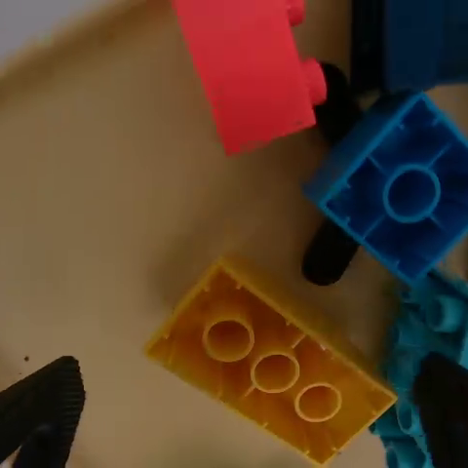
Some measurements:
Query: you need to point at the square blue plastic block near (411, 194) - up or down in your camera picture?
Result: Up
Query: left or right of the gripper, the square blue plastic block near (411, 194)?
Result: Right
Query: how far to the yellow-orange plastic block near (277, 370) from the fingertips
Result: 20mm
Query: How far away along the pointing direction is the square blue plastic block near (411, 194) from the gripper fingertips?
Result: 20mm
